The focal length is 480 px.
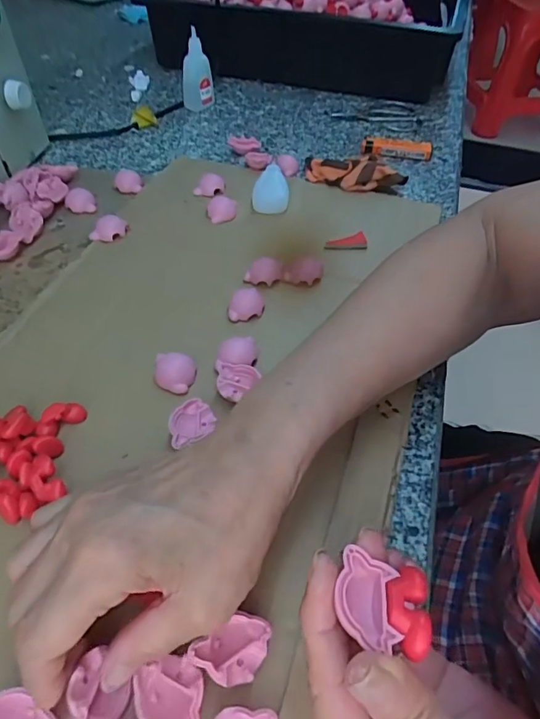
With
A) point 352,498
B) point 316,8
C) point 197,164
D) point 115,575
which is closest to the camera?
point 115,575

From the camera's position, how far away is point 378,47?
0.591m

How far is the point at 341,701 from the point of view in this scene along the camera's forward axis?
0.170 metres

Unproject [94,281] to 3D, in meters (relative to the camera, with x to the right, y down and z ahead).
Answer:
(-0.144, -0.064, 0.393)

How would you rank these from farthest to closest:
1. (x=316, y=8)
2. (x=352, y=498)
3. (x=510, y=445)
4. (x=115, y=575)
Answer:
(x=316, y=8) > (x=510, y=445) > (x=352, y=498) > (x=115, y=575)

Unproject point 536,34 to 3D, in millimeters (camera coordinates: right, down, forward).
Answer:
(1175, -1435, 2110)

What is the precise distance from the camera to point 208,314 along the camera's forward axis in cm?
37.2

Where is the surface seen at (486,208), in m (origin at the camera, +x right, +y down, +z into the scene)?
(0.133, -0.093, 0.295)

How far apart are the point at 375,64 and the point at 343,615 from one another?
0.673m

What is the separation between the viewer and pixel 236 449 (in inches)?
8.41

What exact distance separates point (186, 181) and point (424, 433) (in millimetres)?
331

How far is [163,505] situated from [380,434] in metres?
0.164

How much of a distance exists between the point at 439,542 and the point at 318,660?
0.215m

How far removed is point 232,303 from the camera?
368 mm

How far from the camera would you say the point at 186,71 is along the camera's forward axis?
58.5 centimetres

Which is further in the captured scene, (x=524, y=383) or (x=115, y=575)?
(x=524, y=383)

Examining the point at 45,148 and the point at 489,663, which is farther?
the point at 45,148

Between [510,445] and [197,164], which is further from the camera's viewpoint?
[197,164]

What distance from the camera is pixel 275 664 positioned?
22.6 centimetres

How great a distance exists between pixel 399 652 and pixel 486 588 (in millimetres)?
166

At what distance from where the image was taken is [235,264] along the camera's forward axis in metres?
0.405

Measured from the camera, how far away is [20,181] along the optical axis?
45.3 cm

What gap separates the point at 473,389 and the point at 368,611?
43.8cm
